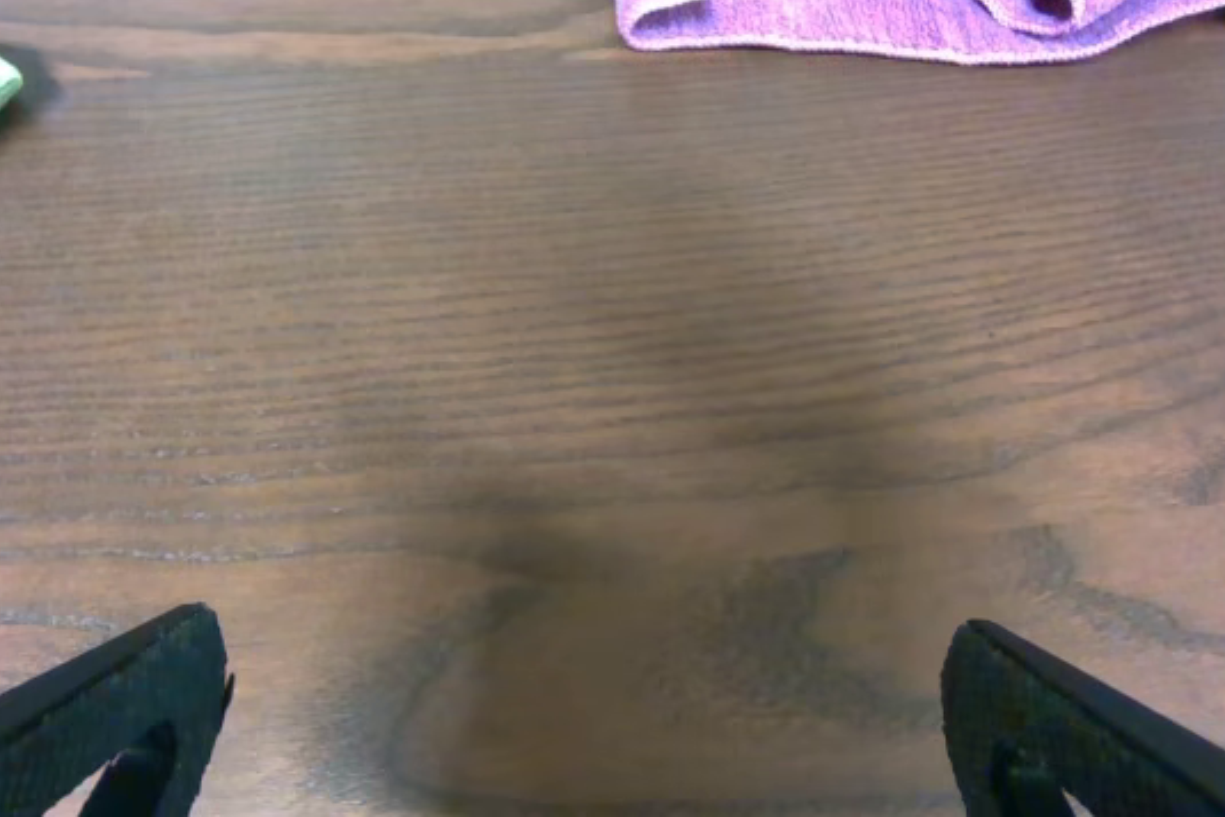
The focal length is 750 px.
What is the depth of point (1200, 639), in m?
0.18
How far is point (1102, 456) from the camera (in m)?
0.20
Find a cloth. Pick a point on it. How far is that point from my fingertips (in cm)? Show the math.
Where the fingertips would meet: pixel (578, 674), depth ≈ 9.5 cm
Cloth: pixel (969, 28), depth ≈ 27.1 cm
Ahead = object depth - fingertip depth = 27.1 - 9.5 = 17.6 cm
Right of the fingertips ≈ 14.4 cm
Down from the fingertips ≈ -17.2 cm
Total distance = sqrt(ahead^2 + right^2 + down^2) = sqrt(17.6^2 + 14.4^2 + (-17.2)^2) = 28.5 cm
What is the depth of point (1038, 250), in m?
0.23
